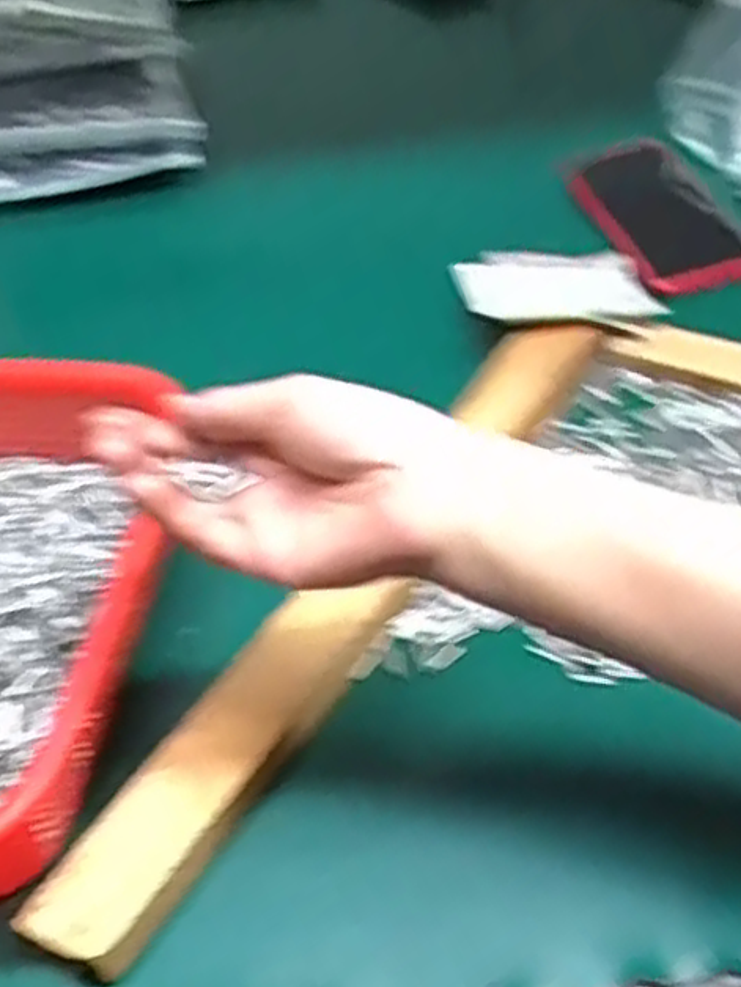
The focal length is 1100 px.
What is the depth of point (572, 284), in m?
0.682
